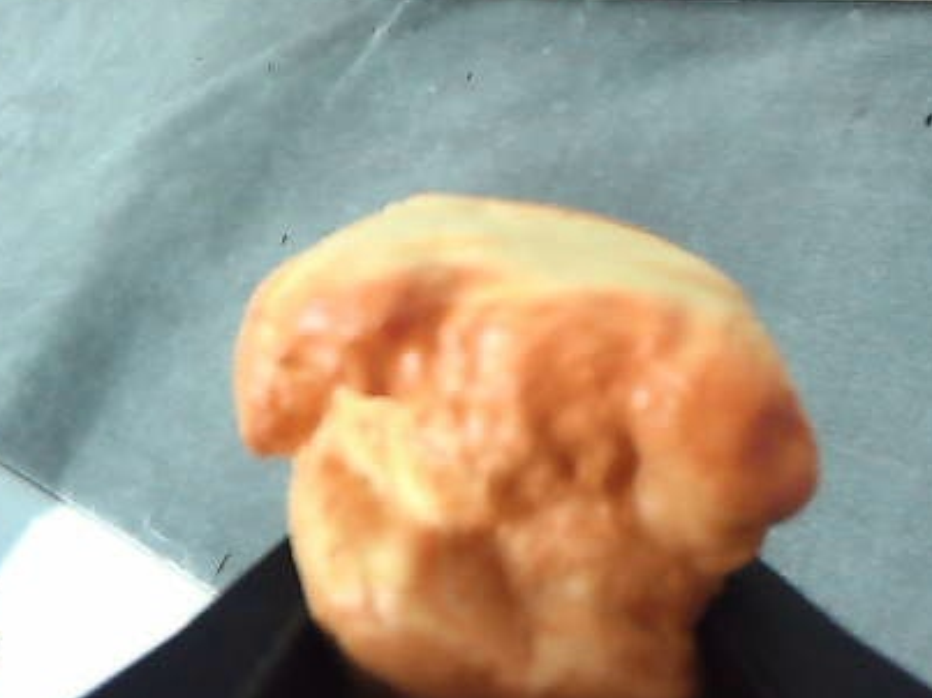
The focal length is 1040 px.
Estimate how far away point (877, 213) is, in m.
0.36
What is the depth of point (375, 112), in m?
0.52
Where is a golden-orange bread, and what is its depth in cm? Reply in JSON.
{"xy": [533, 410], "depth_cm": 7.8}
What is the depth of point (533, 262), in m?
0.09
